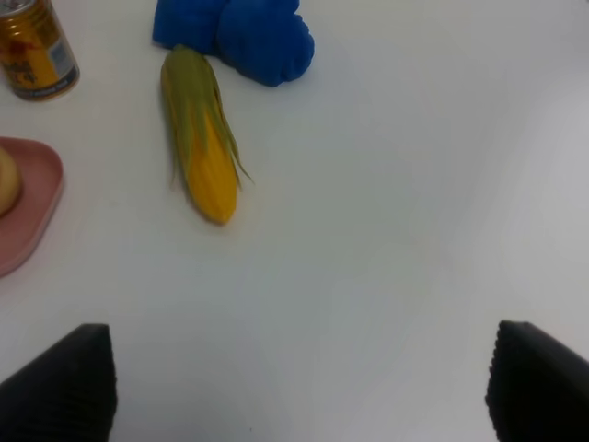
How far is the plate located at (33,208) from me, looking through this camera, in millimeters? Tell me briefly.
Relative to the camera, the plate located at (33,208) sits at a depth of 456 mm.
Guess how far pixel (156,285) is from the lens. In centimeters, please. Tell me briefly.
Seen from the camera, pixel (156,285) lies at a depth of 42.3 cm.
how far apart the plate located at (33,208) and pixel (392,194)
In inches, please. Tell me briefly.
The Euclidean distance from the plate located at (33,208) to pixel (392,194) measures 11.6 in.
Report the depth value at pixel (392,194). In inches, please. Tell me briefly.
In camera coordinates, pixel (392,194) has a depth of 18.8 in.
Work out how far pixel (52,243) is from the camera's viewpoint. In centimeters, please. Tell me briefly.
The depth of pixel (52,243) is 44.3 cm.
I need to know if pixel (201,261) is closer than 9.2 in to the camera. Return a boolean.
false
